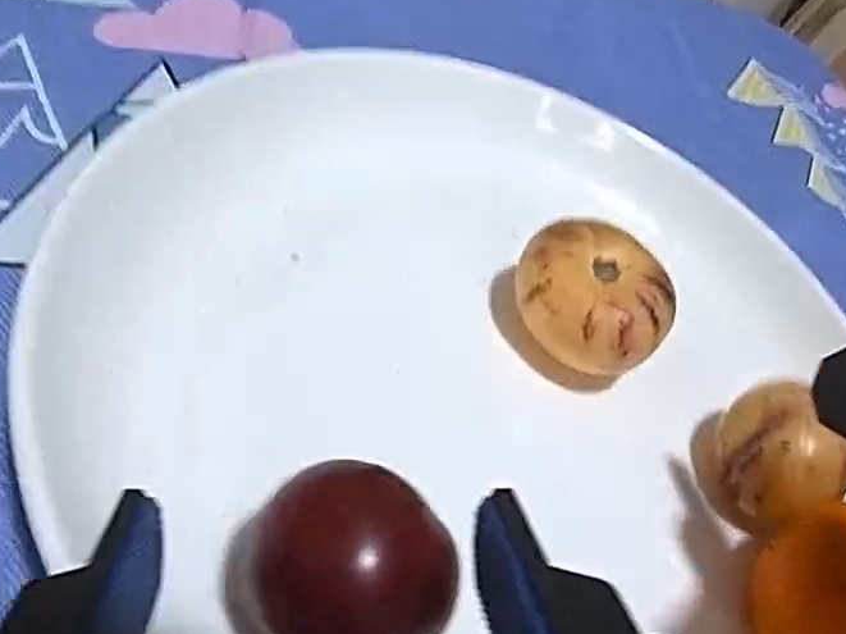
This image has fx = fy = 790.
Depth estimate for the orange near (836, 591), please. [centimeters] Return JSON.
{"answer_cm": 14.2}
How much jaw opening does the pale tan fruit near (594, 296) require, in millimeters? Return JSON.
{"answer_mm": 45}
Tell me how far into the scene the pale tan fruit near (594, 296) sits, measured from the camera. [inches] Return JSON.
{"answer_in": 7.7}
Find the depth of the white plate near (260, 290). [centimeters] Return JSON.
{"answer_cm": 20.5}
